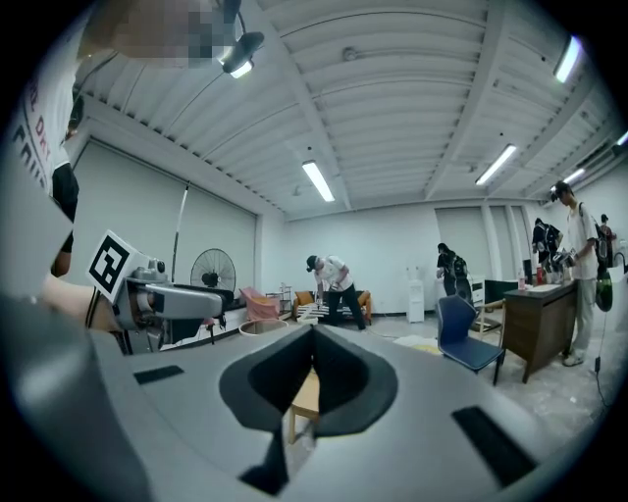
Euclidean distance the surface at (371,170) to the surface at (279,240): 9.4 feet
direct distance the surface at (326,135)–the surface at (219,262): 7.3 feet
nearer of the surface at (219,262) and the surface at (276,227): the surface at (219,262)
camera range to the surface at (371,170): 8.1 feet
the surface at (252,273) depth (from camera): 10.9 feet
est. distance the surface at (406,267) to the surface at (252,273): 11.3 feet
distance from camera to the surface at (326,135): 5.4 feet
